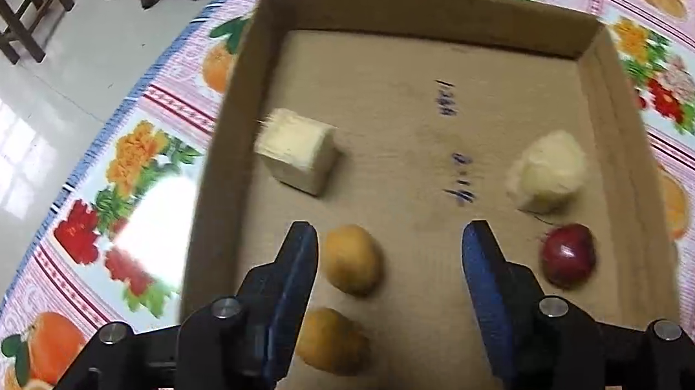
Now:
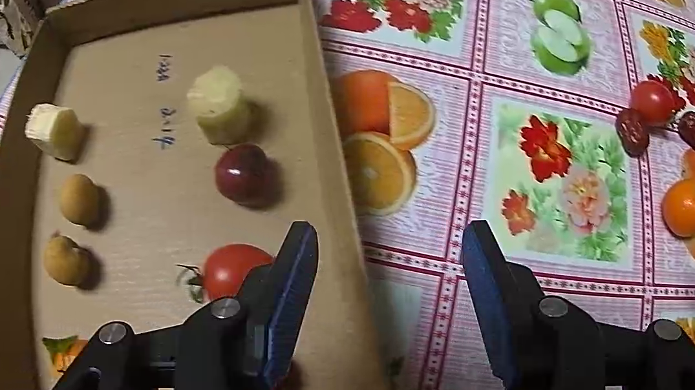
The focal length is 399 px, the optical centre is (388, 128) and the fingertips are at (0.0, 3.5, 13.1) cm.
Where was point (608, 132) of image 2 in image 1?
out of view
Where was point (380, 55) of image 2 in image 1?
[651, 140]
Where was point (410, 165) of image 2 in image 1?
[676, 255]
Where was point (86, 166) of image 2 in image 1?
[348, 209]
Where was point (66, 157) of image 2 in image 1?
[311, 190]
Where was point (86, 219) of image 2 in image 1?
[363, 287]
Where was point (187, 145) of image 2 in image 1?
[491, 207]
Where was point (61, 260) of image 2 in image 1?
[325, 342]
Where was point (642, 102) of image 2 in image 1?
out of view
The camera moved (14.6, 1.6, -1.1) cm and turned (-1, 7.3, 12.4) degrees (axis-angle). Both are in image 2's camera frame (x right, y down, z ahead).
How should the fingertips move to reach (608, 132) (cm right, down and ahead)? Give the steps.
Match in image 1: out of view, so can't triangulate
Estimated depth ≈ 23.5 cm
Right of the camera ≈ 14.5 cm
Down from the camera ≈ 0.3 cm
Offset = (right, down, depth) - fingertips = (14.5, 0.3, 23.5) - (0.0, 3.5, 13.1) = (14.5, -3.2, 10.4) cm
Between the fingers? no
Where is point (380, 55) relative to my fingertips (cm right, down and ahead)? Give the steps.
Match in image 1: (651, 140)
Lens distortion: too large to triangulate
Estimated depth ≈ 25.2 cm
Right of the camera = (x - centre x) · depth / focal length = (380 - 388) · 25.2 / 399 = -0.5 cm
Down from the camera = (y - centre y) · depth / focal length = (55 - 128) · 25.2 / 399 = -4.6 cm
Offset = (right, down, depth) - fingertips = (-0.5, -4.6, 25.2) - (0.0, 3.5, 13.1) = (-0.5, -8.1, 12.1) cm
Between the fingers? no
